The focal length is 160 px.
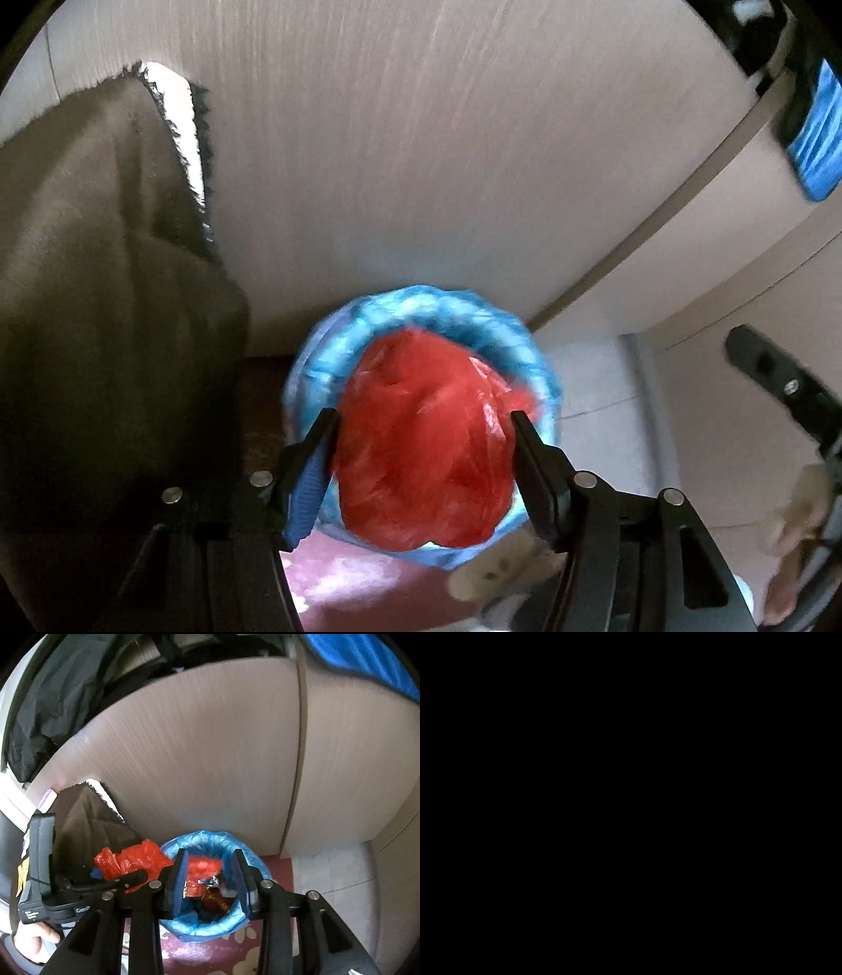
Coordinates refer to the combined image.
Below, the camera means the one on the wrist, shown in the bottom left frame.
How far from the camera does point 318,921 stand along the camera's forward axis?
46mm

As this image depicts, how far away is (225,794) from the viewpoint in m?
0.272

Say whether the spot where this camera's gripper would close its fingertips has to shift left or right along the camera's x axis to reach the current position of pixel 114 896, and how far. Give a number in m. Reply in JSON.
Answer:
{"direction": "left", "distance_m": 0.050}

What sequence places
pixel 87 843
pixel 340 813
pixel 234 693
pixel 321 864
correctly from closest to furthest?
1. pixel 234 693
2. pixel 87 843
3. pixel 340 813
4. pixel 321 864

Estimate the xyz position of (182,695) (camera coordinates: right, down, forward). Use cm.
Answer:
(-3.0, -12.8, 14.4)

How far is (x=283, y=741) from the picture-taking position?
6.91 inches

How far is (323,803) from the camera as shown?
246 millimetres

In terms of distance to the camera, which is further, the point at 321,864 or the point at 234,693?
the point at 321,864

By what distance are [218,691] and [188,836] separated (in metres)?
0.310

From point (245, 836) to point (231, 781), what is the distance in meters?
0.184

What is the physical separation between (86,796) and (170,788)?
0.544ft

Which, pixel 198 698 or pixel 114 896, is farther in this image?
pixel 198 698

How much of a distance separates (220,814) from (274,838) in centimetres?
16.8

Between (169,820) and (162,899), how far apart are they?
0.983ft

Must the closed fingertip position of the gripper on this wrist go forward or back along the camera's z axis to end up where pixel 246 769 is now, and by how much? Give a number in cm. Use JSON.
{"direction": "forward", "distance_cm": 9.3}

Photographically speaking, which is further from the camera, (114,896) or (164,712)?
(164,712)

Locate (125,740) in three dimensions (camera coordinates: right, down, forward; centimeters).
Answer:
(-12.2, -10.3, 19.5)

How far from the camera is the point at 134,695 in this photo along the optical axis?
0.139 meters

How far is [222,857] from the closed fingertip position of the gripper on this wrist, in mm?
234

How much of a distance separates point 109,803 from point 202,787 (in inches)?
7.65

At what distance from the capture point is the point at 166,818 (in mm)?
354

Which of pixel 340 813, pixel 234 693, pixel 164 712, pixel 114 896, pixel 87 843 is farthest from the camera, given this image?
pixel 340 813

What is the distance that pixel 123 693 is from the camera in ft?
0.446

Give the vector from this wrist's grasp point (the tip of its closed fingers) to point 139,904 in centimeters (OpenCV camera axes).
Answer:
(-3.3, 0.5, -7.0)

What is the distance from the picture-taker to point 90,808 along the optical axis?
23.9 cm

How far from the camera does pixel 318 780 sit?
20.5cm

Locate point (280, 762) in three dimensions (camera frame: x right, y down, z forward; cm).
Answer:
(9.8, -6.8, 20.3)
